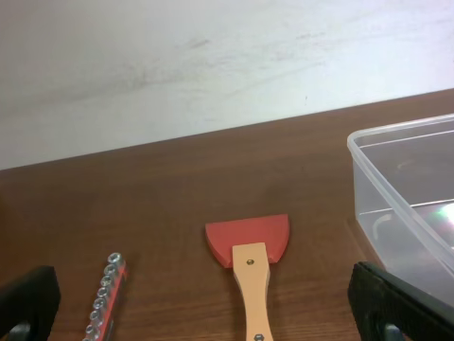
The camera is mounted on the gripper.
How much space is there between your fingertips and the container at pixel (430,161) (centimeters)? Format: JSON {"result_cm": 31.0}
Relative to the gripper, how far over to the left or right is the orange-bladed scraper at pixel (248,241) (centimeters)? Format: JSON Use signs: + is right. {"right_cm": 4.5}
how far forward along the gripper's pointing direction is the orange-bladed scraper at pixel (248,241) relative to the finger tips
Give it in centimeters. Format: JSON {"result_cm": 19.3}
